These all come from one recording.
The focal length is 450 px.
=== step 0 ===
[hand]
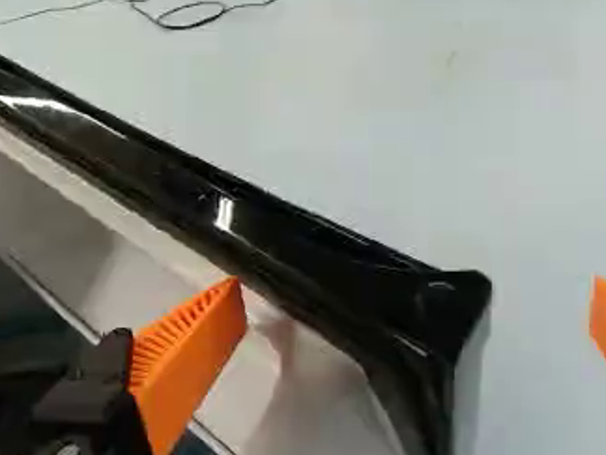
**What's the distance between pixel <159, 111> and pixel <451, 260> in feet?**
4.0 ft.

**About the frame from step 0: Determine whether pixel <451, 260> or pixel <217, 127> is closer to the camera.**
Pixel <451, 260>.

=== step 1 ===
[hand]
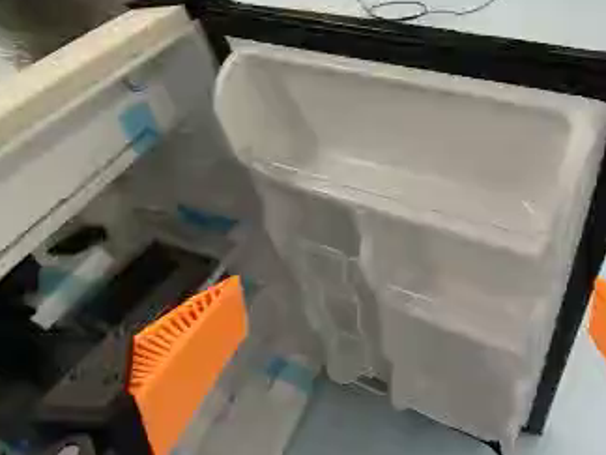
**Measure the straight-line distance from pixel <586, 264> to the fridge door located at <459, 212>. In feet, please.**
0.5 ft.

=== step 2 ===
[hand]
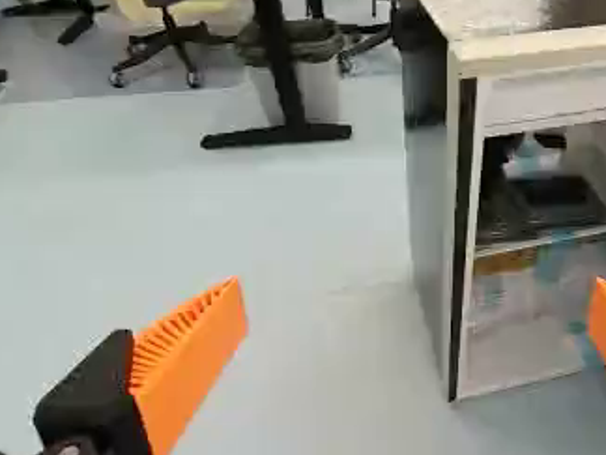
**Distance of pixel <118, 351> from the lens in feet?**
0.5 ft.

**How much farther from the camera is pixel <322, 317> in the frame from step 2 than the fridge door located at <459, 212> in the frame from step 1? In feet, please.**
2.4 ft.

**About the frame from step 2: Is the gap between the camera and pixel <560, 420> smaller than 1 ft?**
Nope.

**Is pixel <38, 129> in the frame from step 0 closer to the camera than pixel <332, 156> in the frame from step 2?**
Yep.

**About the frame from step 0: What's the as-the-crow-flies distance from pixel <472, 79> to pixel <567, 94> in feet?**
1.1 ft.

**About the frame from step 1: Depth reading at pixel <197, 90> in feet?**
1.9 ft.

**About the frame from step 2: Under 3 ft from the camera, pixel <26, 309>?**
Nope.

